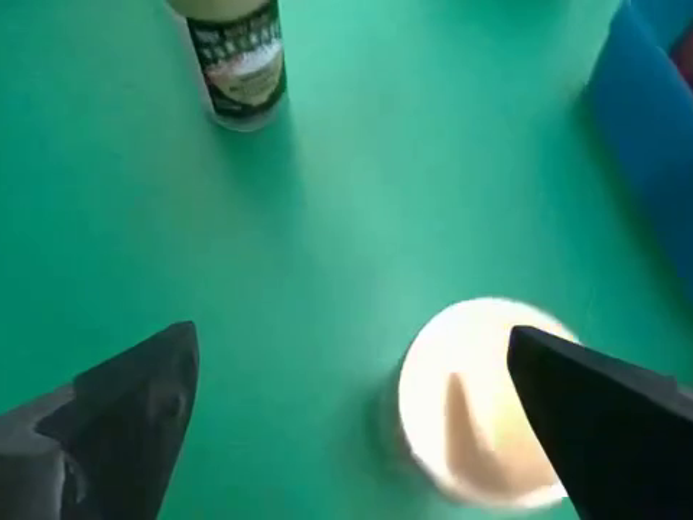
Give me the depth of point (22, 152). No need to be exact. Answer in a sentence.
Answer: Point (22, 152) has a depth from the camera of 303 mm.
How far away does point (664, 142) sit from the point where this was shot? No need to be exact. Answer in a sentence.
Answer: The distance between the camera and point (664, 142) comes out to 266 mm.
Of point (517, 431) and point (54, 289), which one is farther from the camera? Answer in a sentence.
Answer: Comparing point (54, 289) with point (517, 431), the object at greater depth is point (54, 289).
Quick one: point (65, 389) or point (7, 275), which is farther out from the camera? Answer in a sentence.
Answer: Of the pair point (7, 275) and point (65, 389), the one farther out is point (7, 275).
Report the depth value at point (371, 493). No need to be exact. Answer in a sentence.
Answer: The distance from the camera to point (371, 493) is 229 mm.
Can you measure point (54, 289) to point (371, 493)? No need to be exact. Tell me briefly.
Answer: Straight-line distance, point (54, 289) to point (371, 493): 212 mm.
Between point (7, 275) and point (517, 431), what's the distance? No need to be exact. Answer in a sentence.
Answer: The real-world distance between point (7, 275) and point (517, 431) is approximately 288 mm.
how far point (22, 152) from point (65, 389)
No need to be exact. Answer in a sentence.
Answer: The real-world distance between point (22, 152) and point (65, 389) is approximately 309 mm.
